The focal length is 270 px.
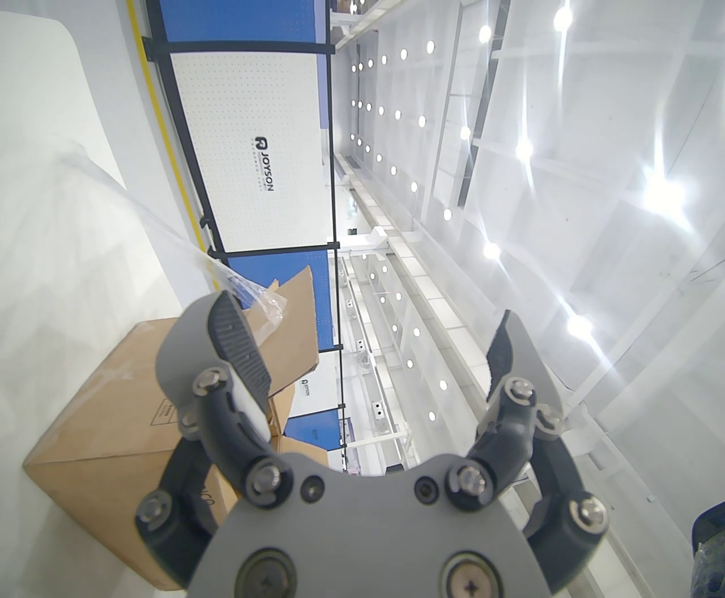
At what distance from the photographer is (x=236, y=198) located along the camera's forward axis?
218.4 cm

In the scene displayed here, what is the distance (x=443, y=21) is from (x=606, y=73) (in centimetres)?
619.0

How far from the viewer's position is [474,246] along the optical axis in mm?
8641

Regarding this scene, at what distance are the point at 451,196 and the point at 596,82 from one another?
483.5 centimetres

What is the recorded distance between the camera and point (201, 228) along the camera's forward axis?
87.79 inches

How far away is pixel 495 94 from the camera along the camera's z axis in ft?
23.249

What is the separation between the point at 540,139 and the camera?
615.0 cm

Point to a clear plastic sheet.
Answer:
(166, 230)

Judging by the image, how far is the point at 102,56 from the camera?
3.663 feet

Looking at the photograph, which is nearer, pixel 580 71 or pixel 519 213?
pixel 580 71

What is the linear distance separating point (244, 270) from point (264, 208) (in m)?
0.690

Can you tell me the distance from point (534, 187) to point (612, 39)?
310.2 cm

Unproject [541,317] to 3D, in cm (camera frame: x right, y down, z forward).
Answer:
(440.8, 49.6, 686.4)

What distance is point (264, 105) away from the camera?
5.984ft

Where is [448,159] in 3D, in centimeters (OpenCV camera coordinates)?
(272.2, -478.0, 917.7)

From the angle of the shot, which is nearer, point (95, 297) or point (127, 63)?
point (95, 297)

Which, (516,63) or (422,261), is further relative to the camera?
(422,261)

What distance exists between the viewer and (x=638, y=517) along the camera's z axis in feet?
15.874

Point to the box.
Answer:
(114, 408)
